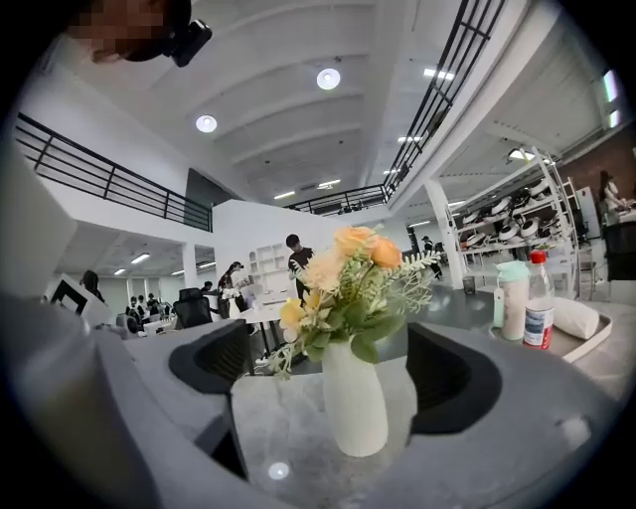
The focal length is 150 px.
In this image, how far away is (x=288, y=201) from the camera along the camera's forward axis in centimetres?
943.6

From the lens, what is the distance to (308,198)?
9570mm

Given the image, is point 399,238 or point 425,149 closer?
point 425,149

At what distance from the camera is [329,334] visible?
0.146 meters

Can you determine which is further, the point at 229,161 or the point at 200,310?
the point at 229,161

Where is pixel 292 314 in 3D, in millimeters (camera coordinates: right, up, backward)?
(-31, -70, -155)

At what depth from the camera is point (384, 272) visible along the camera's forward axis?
0.482ft

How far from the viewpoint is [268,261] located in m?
3.666

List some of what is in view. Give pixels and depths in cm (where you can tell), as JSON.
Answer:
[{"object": "white vase", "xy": [355, 397]}, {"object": "flowers", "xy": [349, 278], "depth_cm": 14.7}]

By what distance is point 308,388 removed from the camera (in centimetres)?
33.4

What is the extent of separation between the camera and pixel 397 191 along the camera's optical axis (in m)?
3.984

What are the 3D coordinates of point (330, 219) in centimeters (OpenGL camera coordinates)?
(23.2, 78.7, -377.2)

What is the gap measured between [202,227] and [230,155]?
3301 mm

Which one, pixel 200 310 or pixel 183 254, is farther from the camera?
pixel 183 254

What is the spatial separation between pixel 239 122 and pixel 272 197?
4948 millimetres

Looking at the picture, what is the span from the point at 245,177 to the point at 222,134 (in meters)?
2.606

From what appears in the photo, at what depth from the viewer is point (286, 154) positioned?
5924mm

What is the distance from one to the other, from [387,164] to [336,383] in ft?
28.304
